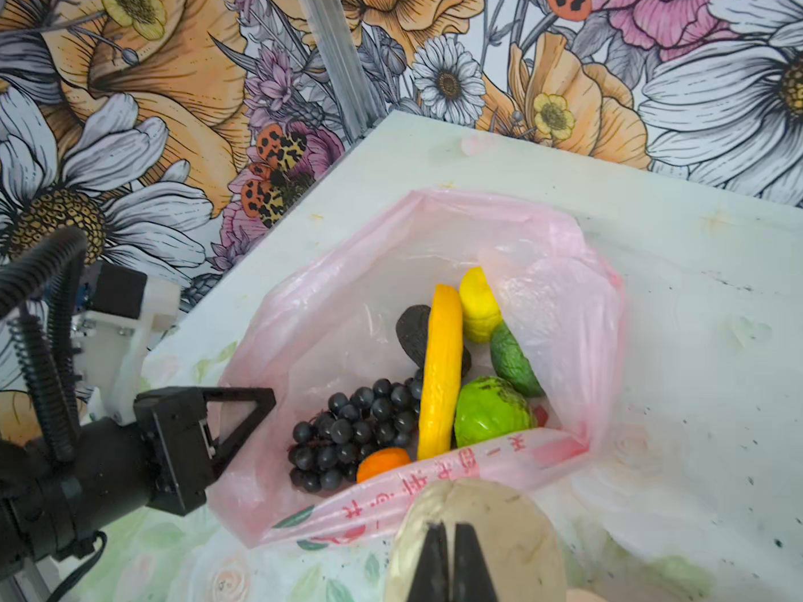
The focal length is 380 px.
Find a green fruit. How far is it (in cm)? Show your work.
Position in the image: (493, 410)
Opposite edges: (455, 416), (523, 398)
Apparent size = √((523 − 455)² + (416 − 398)²) = 70 px
Physical size ≈ 5.6 cm
Distance from the camera = focal length × physical size ÷ apparent size = 380 × 5.6 ÷ 70 = 30.4 cm
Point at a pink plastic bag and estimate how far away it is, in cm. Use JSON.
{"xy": [516, 244], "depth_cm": 34.4}
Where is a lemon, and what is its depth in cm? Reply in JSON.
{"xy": [482, 317], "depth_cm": 36.8}
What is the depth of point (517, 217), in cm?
33.4
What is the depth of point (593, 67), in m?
0.443
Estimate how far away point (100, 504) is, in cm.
21.0
